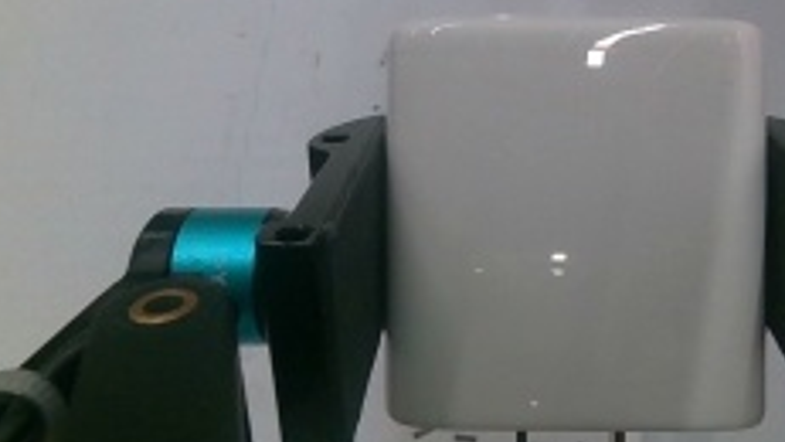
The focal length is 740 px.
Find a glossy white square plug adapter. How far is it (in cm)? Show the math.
Pixel: (576, 127)
Opposite edges: (576, 22), (576, 426)
Size in the image = 426 - 22 = 404 px
True size: about 5.1 cm
Distance = focal length * true size / size in the image = 740 * 5.1 / 404 = 9.3 cm
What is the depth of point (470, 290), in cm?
9.3
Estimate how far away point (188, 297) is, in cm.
7.4
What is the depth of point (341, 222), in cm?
7.9
